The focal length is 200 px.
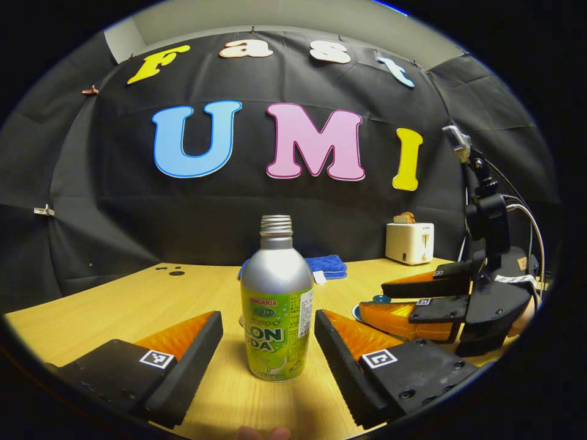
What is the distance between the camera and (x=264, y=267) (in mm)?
140

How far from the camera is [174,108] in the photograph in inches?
20.11

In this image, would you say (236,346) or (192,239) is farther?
(192,239)

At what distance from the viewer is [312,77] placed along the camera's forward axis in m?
0.601

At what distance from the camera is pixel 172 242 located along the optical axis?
1.844 feet

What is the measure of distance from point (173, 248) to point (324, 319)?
0.613m

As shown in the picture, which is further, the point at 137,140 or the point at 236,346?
the point at 137,140

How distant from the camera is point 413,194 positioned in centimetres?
71.6

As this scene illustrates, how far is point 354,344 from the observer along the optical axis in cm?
8.6

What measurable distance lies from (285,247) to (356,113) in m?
0.786

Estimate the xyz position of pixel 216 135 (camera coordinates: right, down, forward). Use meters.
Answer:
(-0.243, -0.320, 0.553)

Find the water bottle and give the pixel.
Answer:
(277, 302)

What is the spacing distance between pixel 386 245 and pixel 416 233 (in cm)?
15.8

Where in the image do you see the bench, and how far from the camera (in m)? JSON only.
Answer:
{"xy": [134, 305], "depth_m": 0.257}

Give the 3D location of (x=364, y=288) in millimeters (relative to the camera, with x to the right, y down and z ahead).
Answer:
(183, 192, 446)

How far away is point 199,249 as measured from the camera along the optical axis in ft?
1.921

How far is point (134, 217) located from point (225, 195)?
0.354 metres

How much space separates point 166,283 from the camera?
16.02 inches

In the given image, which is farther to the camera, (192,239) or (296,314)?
(192,239)
